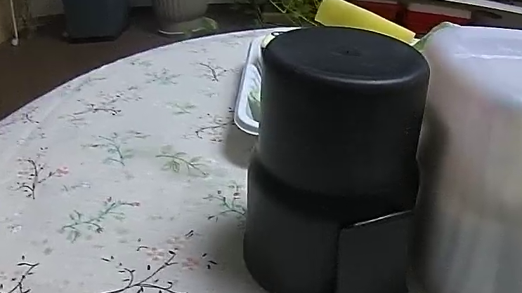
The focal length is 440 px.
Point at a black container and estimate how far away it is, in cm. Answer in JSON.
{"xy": [331, 175], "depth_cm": 16.3}
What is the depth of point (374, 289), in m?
0.19
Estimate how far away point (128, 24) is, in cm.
191.7
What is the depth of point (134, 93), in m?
0.37
